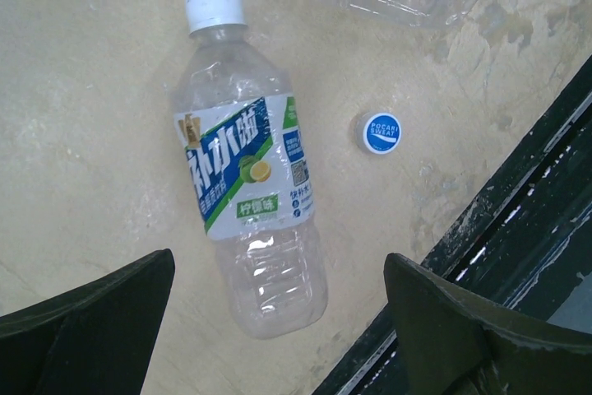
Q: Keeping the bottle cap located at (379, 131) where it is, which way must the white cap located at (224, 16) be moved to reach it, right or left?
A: Right.
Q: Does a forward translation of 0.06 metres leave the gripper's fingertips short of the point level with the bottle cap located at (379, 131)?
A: Yes.
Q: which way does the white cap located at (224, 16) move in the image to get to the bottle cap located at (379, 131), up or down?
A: Down.
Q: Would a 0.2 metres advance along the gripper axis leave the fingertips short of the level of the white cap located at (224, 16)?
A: No.
